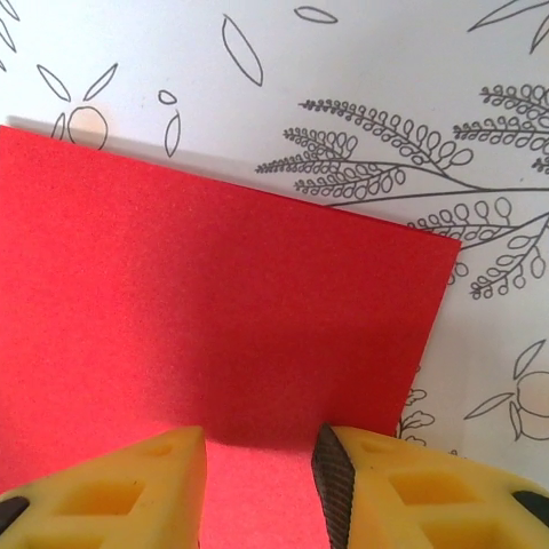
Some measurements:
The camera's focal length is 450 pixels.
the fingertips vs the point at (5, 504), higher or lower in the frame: higher
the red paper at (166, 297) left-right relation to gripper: left
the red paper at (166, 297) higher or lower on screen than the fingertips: higher
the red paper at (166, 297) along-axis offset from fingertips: 1.2 centimetres
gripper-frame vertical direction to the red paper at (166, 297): up
